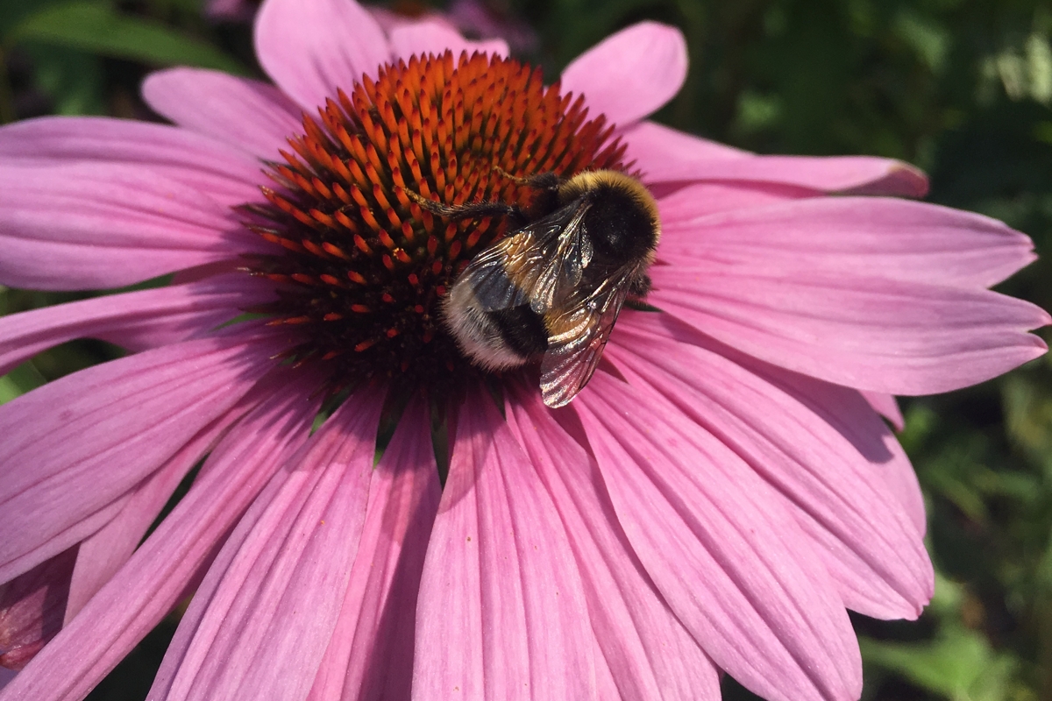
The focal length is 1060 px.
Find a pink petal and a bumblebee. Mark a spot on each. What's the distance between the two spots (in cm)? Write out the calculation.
Pink petal: pixel (845, 240), depth ≈ 9.3 cm
Bumblebee: pixel (554, 278), depth ≈ 8.1 cm
Gap in the image plane ≈ 2.6 cm
Depth gap = 9.3 − 8.1 = 1.2 cm
Straight-line distance = √(gap in the image plane² + depth gap²) = √(2.6² + 1.2²) = 2.9 cm
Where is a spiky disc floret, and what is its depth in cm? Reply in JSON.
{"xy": [386, 235], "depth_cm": 8.5}
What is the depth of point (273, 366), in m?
0.089
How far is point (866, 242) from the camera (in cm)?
9.2
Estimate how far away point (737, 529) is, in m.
0.077
